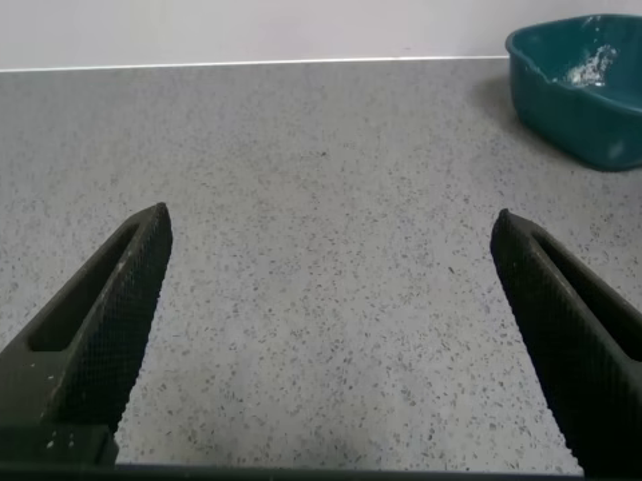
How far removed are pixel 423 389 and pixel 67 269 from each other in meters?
0.284

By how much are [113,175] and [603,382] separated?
17.28 inches

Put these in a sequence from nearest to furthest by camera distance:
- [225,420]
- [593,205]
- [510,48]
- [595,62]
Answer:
[225,420]
[593,205]
[510,48]
[595,62]

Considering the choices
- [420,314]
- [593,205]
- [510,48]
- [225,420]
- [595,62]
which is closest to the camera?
[225,420]

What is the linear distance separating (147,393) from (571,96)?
432mm

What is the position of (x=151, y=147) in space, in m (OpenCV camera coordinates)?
(-0.184, -0.101, 0.458)

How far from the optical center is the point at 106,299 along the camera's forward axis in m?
0.084

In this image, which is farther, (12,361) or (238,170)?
(238,170)

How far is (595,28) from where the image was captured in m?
0.513

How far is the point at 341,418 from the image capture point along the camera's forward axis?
260mm

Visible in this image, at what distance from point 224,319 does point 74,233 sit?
0.169 m

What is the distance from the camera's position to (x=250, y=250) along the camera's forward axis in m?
0.355

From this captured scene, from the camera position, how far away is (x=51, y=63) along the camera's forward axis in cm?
58.3

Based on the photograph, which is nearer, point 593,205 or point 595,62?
point 593,205

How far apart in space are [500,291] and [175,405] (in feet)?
0.799

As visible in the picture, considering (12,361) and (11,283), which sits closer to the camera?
(12,361)

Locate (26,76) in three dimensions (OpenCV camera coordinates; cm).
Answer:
(-41.5, -23.1, 57.6)

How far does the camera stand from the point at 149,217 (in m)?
0.111

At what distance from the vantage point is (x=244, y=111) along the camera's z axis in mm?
513

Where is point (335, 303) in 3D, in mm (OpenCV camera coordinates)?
(10, 47, 320)

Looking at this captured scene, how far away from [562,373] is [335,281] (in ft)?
0.804

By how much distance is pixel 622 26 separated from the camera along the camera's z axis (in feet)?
1.670

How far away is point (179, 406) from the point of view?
26.1 centimetres
